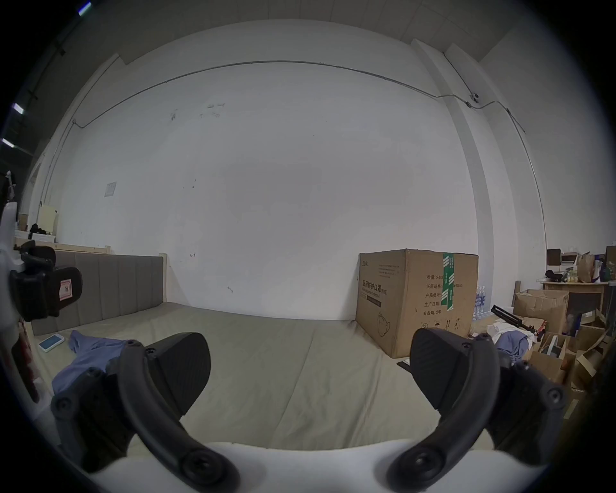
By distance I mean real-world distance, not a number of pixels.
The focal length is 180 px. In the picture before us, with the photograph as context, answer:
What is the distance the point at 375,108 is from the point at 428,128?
0.638 metres

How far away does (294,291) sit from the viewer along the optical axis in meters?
1.258

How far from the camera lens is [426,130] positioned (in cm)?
142.1

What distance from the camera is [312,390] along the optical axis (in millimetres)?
459

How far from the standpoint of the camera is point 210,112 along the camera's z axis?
1.317m

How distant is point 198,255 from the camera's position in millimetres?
1228

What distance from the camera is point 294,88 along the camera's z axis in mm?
1390

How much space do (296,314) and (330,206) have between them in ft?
2.684

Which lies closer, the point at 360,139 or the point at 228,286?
the point at 228,286

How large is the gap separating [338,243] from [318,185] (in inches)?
18.28

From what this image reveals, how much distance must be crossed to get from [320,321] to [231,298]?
25.79 inches

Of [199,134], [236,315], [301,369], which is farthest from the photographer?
[199,134]

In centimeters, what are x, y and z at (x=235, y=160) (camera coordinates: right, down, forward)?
(-58.0, -70.0, 129.8)

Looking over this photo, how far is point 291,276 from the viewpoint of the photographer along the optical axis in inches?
49.81

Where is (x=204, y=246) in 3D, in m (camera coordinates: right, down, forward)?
(-0.778, -0.002, 1.236)

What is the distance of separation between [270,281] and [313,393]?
877mm

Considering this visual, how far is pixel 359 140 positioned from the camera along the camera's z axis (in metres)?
1.372

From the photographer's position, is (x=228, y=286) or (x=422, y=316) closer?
(x=422, y=316)

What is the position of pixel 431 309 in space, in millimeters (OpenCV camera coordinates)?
(566, 286, 684)

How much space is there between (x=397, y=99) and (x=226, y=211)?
214.5 cm

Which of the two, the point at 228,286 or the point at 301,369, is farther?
the point at 228,286

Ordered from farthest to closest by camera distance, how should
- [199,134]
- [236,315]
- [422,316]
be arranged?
[199,134] > [236,315] > [422,316]

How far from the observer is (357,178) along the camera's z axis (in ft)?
4.416
